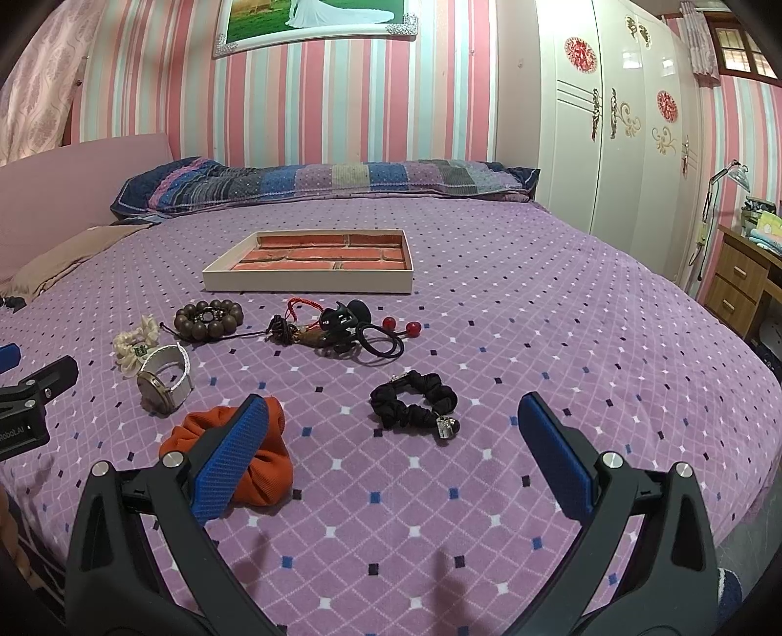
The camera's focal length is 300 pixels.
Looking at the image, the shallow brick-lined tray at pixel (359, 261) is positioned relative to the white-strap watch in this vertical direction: up.
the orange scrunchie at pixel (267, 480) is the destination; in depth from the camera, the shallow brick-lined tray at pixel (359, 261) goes closer
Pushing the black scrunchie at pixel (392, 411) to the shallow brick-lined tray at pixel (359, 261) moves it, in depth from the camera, farther
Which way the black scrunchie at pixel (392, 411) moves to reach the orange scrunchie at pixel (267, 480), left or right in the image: left.
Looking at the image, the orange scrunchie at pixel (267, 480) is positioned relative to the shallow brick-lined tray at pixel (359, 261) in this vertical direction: down.
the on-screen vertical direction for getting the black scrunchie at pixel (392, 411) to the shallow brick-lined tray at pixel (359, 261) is up
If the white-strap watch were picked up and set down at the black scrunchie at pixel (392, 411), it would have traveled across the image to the right.
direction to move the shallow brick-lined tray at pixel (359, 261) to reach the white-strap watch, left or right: left
